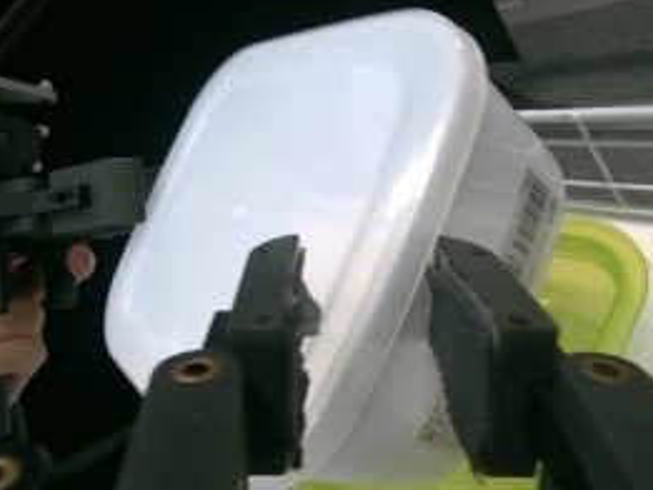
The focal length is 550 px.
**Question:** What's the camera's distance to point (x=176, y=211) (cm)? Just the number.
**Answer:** 17.8

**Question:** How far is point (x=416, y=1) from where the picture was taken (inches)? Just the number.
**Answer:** 55.6

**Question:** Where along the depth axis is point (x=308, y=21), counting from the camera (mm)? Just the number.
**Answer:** 1292

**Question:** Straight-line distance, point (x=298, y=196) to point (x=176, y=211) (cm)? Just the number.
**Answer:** 5.7

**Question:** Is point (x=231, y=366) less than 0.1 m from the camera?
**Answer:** Yes

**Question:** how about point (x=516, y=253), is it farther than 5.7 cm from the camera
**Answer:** Yes

